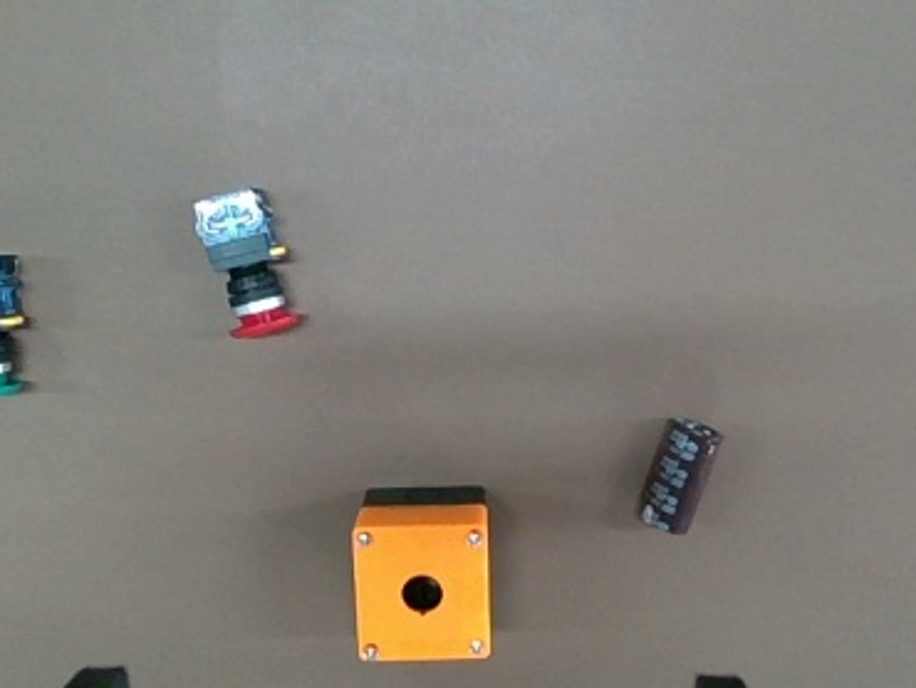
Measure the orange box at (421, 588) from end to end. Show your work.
Physical size ≈ 9.5 cm
Edge pixels: (419, 487), (423, 658)
Size in pixels = √((423 - 419)² + (658 - 487)²) = 171 px
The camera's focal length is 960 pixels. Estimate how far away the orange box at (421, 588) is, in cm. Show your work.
Depth = focal length × physical size / size in pixels = 960 × 9.5 / 171 = 53.3 cm
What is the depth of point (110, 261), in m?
0.54
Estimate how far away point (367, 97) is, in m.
0.52
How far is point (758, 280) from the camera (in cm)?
54.7
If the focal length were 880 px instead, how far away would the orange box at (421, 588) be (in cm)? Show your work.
Depth = focal length × physical size / size in pixels = 880 × 9.5 / 171 = 48.9 cm
